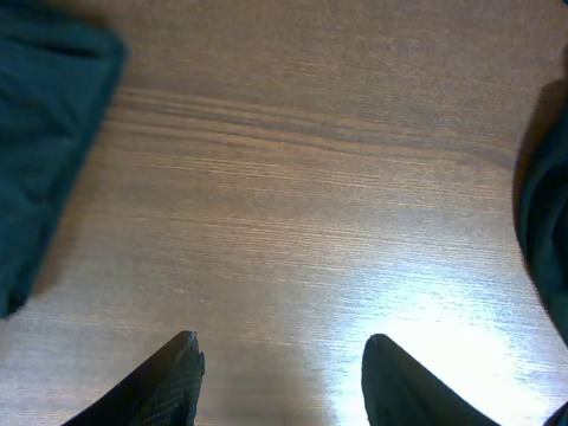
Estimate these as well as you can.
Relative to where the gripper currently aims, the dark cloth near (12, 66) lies 0.22 m left and 0.05 m up.
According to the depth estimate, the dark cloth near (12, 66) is 0.31 m from the camera.
